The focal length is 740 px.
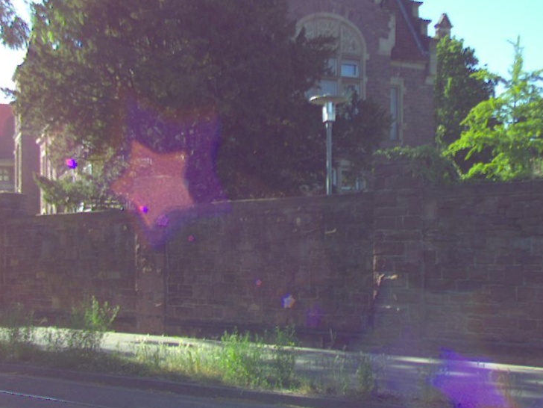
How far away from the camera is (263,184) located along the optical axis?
20.0 metres

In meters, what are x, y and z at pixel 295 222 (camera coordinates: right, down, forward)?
(0.36, 0.28, 11.65)

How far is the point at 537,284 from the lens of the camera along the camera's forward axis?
9578 millimetres

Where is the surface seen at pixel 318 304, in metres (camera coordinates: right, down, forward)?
(0.69, 1.49, 11.32)

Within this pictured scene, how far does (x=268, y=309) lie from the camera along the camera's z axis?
11834 mm

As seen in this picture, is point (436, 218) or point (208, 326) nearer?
point (436, 218)

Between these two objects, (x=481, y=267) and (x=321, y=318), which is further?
(x=321, y=318)

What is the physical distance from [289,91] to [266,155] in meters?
2.05

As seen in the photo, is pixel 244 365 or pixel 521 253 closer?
pixel 244 365

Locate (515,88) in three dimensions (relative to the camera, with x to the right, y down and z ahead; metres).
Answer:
(13.88, -6.37, 44.38)

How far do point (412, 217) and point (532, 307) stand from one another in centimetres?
195

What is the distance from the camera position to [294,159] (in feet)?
64.3

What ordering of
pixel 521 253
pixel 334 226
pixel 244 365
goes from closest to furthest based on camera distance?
pixel 244 365
pixel 521 253
pixel 334 226

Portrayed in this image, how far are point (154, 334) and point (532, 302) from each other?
21.3ft

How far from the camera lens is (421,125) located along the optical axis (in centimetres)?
3877

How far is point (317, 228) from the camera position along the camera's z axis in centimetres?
1143

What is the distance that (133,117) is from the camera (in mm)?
20192

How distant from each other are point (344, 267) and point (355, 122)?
922 centimetres

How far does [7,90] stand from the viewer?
19794 mm

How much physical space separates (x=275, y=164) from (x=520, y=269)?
30.9ft

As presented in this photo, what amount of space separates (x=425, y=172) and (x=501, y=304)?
197cm

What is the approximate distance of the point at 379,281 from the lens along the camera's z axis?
35.0ft

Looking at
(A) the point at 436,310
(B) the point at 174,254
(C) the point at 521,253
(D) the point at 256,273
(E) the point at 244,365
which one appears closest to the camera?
(E) the point at 244,365
